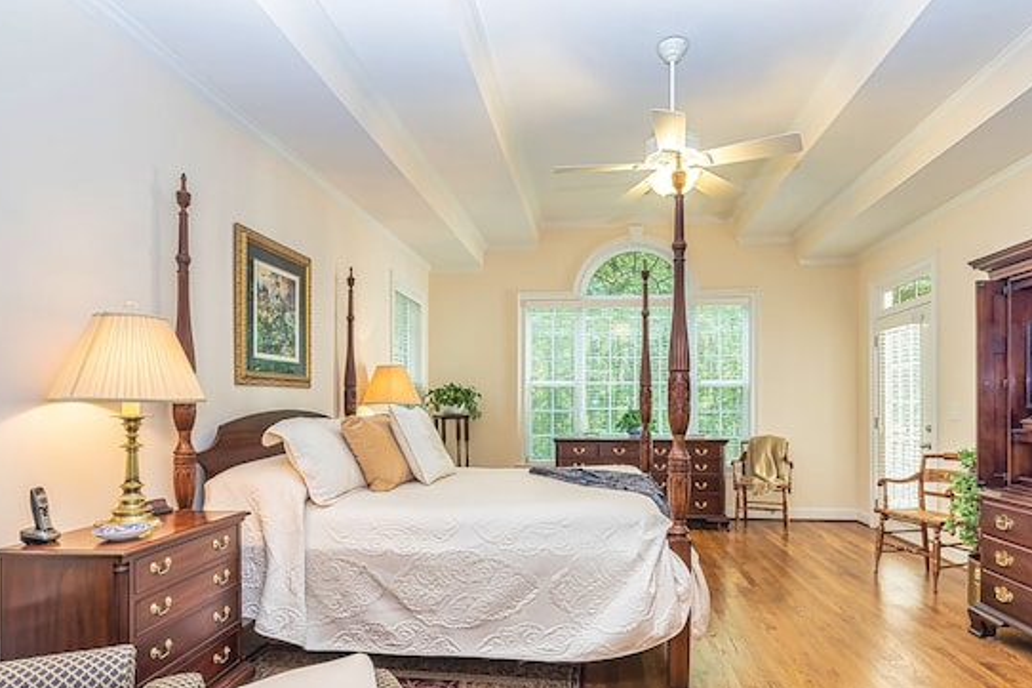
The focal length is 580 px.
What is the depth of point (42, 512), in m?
1.691
